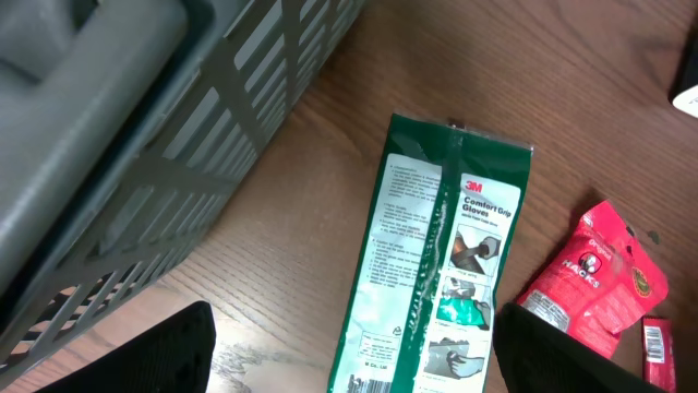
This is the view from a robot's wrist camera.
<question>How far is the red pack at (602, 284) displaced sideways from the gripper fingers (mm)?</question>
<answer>Right: 220 mm</answer>
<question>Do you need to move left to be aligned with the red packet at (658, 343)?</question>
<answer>No</answer>
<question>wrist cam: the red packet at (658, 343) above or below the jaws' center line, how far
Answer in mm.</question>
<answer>Down: 206 mm</answer>
